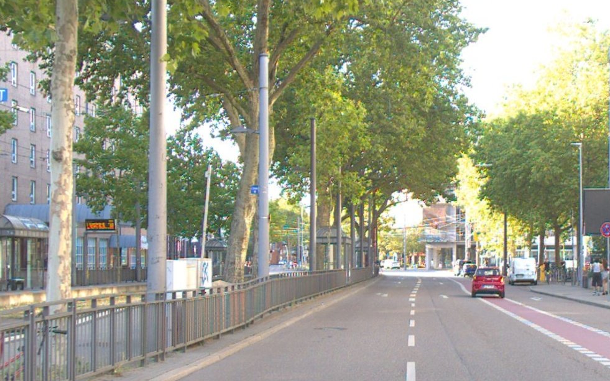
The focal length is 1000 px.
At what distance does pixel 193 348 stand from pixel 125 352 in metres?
4.45

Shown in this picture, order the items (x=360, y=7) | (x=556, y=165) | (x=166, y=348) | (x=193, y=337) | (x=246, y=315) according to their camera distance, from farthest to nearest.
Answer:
(x=556, y=165), (x=246, y=315), (x=193, y=337), (x=166, y=348), (x=360, y=7)

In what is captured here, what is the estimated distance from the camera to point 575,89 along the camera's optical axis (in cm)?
7753

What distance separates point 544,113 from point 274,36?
42.7 m

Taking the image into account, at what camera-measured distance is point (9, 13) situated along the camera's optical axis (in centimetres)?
1064

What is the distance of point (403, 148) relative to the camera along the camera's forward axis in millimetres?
56746

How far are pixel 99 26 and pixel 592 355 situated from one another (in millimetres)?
9263

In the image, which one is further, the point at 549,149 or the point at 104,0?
the point at 549,149

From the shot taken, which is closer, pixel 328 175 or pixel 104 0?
pixel 104 0

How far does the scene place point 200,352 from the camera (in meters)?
16.0

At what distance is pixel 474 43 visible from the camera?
119 feet

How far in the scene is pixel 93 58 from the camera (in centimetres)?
3755

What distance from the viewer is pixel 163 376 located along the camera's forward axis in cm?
1243

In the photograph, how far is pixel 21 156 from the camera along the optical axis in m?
79.6

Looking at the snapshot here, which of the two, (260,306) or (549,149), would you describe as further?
(549,149)

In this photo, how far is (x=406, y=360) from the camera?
50.3 feet

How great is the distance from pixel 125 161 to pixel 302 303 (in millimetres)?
30572

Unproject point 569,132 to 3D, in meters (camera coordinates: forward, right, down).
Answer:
(76.93, 20.48, -4.29)

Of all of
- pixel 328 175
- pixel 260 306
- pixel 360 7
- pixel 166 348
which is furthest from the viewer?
pixel 328 175

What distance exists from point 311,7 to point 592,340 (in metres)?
10.3

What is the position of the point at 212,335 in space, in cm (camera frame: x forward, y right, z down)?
(1817, -166, 249)

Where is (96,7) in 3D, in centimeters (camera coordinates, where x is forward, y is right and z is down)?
(1213, -243, -204)

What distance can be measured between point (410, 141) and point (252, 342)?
126ft
